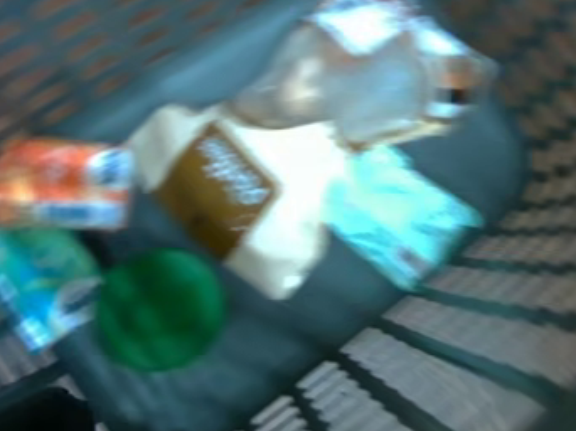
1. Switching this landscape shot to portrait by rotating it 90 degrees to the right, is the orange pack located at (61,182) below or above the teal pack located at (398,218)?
above
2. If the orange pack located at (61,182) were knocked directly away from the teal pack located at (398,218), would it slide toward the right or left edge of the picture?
left
